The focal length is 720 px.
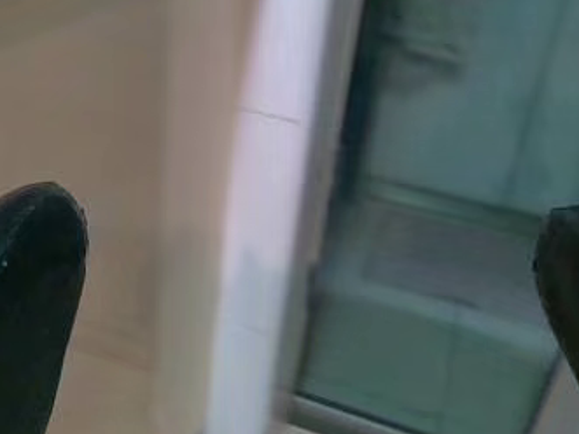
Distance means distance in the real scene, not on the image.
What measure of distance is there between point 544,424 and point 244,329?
477 millimetres

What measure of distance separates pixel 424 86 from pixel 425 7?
10.0 cm

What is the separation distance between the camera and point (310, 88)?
750mm

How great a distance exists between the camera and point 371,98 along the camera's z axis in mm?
934

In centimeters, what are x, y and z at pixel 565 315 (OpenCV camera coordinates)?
(3.6, 1.3, 9.7)

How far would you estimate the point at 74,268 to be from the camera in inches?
3.81

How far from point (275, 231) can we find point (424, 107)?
0.867ft

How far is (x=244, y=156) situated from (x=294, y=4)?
0.181 meters

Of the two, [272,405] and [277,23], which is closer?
[277,23]

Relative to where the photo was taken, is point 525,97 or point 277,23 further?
point 525,97

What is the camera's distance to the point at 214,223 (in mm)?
805

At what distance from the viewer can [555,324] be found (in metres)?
0.101

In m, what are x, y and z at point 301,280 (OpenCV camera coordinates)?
(0.016, 0.085, 0.978)

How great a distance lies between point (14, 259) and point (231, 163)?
73.2cm

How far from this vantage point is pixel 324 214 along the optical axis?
3.285 feet

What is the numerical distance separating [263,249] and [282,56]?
23.6 cm

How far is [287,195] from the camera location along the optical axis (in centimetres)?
81.3

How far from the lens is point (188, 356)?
0.845 meters

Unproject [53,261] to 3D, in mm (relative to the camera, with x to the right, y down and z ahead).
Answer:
(-29, 5, 88)

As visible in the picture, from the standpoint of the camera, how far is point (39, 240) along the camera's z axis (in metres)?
0.083
